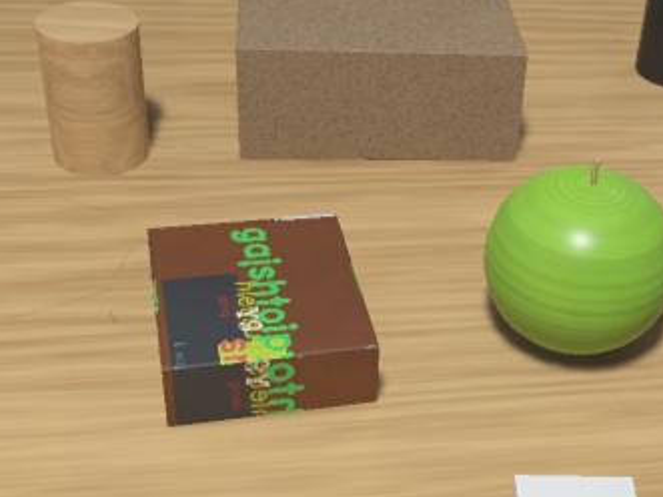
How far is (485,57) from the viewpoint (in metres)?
0.55

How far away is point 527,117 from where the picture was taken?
0.61 metres

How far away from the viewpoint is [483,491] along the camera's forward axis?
39.9 centimetres

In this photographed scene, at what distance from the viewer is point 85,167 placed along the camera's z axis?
0.56 m

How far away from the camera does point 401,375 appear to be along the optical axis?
0.45 m

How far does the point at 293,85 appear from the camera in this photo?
0.55 metres
